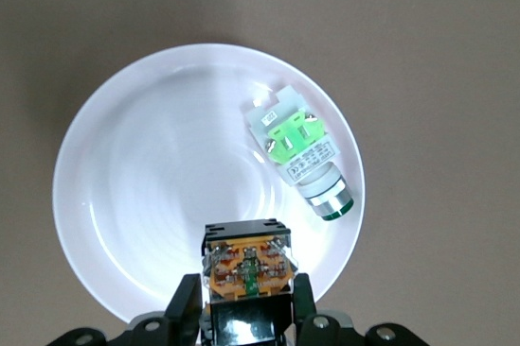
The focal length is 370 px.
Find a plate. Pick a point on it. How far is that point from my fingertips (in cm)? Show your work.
Where the fingertips would meet: at (245, 292), depth ≈ 16.4 cm
Plate: at (160, 160), depth ≈ 22.6 cm
Ahead = object depth - fingertip depth = 22.6 - 16.4 = 6.2 cm
Right of the fingertips ≈ -5.6 cm
Down from the fingertips ≈ -5.9 cm
Distance = √(ahead² + right² + down²) = √(6.2² + (-5.6)² + (-5.9)²) = 10.2 cm
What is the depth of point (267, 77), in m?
0.220
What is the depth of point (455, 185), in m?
0.258
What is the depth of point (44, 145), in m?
0.218
